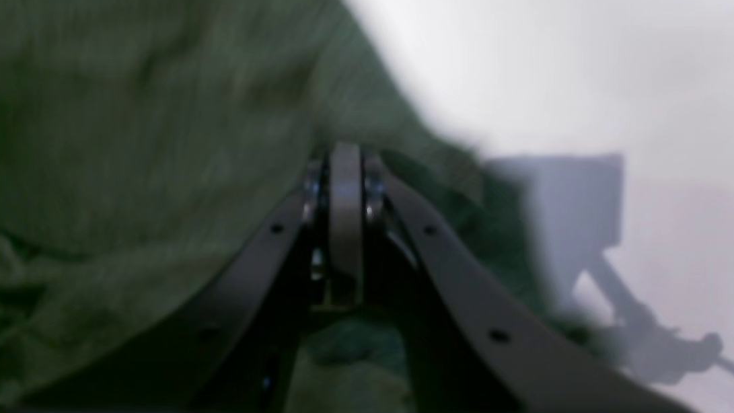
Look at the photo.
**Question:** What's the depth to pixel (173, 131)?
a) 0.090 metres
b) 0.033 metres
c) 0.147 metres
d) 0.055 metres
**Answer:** c)

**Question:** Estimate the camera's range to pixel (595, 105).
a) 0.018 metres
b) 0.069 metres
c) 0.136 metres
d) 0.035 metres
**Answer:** c)

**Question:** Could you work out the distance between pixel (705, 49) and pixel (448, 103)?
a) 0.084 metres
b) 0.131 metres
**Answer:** a)

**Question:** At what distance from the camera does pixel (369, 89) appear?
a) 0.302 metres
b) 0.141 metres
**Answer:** b)

